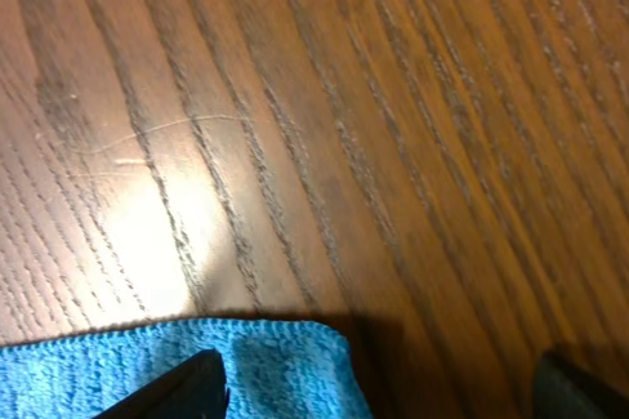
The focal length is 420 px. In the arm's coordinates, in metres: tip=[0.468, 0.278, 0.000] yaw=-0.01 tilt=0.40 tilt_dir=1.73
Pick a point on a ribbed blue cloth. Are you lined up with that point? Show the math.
Ribbed blue cloth: pixel (40, 386)
Spot straight below the gripper: (375, 371)
Error right in the picture ≈ -0.088 m
Error up in the picture ≈ -0.007 m
Picture right, in the arm's axes = (cos(yaw), sin(yaw)) = (cos(-0.01), sin(-0.01)) = (1.000, -0.010)
Picture up, in the arm's axes = (-sin(yaw), cos(yaw)) = (0.010, 1.000)
Move = error right × picture right + error up × picture up = -0.088 × (1.000, -0.010) + (-0.007) × (0.010, 1.000) = (-0.088, -0.006) m
Target = tip + move = (0.468, 0.278) + (-0.088, -0.006) = (0.380, 0.272) m
Distance to move = √((-0.088)² + (-0.006)²) = 0.088 m
Lined up (within 0.02 m)? 0.088 ≥ 0.02, so no
